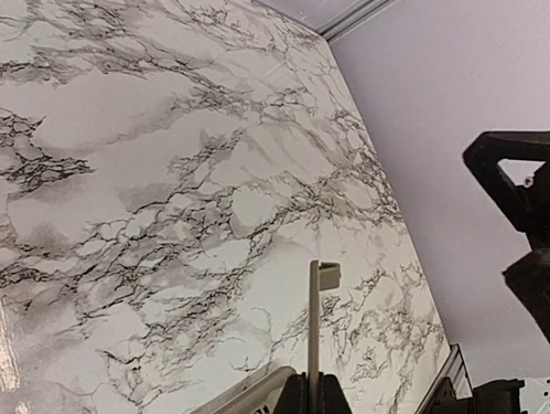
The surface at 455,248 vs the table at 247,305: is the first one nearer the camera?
no
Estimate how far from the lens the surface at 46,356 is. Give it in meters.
0.190m
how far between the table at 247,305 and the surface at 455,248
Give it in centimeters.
49.5cm
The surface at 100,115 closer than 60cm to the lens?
yes
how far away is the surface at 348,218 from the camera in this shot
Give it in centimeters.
52.1cm
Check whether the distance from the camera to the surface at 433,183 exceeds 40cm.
yes
